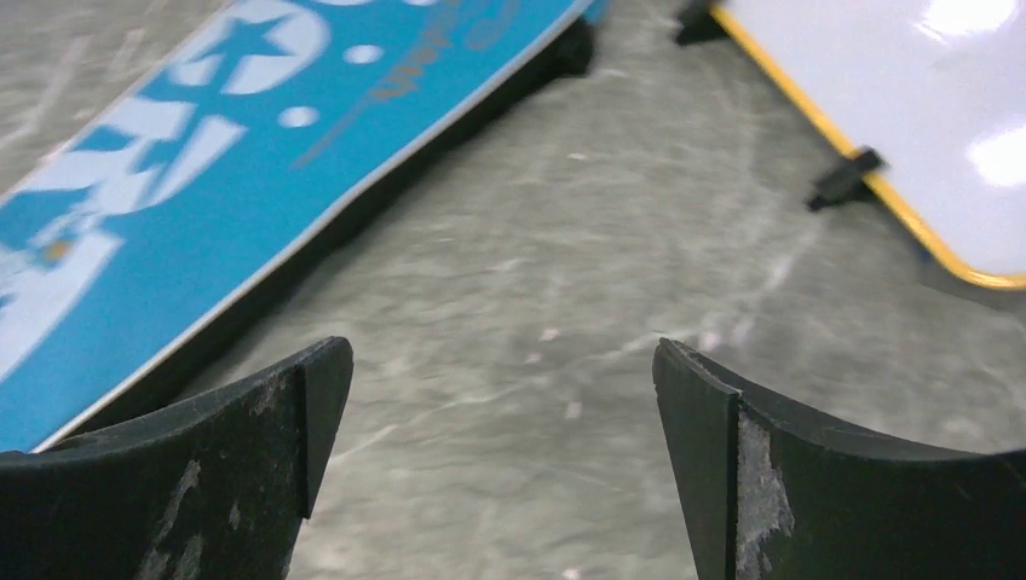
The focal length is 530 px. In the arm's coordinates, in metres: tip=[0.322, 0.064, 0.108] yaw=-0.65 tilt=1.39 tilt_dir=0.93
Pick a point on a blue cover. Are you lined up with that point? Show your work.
Blue cover: pixel (311, 87)
Where the gripper would land, going straight down: (525, 440)
Offset right in the picture ≈ -0.123 m
Offset up in the picture ≈ 0.198 m
Picture right, in the arm's axes = (cos(yaw), sin(yaw)) = (cos(-0.65), sin(-0.65)) = (0.796, -0.605)
Picture up, in the arm's axes = (-sin(yaw), cos(yaw)) = (0.605, 0.796)
Move = offset right × picture right + offset up × picture up = -0.123 × (0.796, -0.605) + 0.198 × (0.605, 0.796) = (0.022, 0.232) m
Goal = tip + move = (0.322, 0.064) + (0.022, 0.232) = (0.344, 0.296) m
Distance to move = √(0.022² + 0.232²) = 0.233 m
Lined up (within 0.02 m)? 0.233 ≥ 0.02, so no
